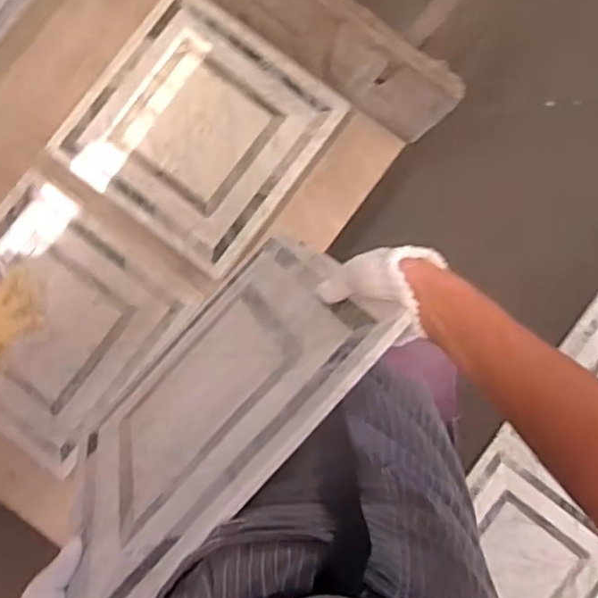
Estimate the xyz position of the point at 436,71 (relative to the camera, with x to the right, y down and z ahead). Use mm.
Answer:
(196, -330, 870)

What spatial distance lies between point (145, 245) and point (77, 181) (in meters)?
0.173

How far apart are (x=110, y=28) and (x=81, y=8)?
0.064 metres

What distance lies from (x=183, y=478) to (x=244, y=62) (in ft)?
2.647

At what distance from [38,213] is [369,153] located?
62.5cm

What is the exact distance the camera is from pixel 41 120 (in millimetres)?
1189

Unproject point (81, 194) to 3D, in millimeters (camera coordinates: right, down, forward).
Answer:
(-403, -196, 1092)

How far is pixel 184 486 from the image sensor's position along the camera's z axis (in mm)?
549

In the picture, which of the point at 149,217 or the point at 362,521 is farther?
the point at 149,217

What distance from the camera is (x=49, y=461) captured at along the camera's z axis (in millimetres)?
1117

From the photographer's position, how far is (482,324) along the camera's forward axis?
17.41 inches

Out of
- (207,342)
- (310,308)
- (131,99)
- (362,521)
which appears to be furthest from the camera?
(131,99)

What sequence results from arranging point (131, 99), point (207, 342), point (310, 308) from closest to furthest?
point (310, 308)
point (207, 342)
point (131, 99)

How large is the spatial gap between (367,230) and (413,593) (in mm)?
1056

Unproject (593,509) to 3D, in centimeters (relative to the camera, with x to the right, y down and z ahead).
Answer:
(16.7, 11.8, 37.7)

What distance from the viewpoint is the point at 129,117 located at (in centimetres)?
108.9

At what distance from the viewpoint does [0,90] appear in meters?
1.116

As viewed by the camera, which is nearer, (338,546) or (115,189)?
(338,546)

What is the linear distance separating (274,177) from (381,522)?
0.756m

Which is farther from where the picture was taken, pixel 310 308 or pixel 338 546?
pixel 310 308

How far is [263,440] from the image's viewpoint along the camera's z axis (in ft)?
1.646

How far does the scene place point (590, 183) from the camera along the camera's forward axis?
5.116 feet

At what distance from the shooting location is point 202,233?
3.618ft
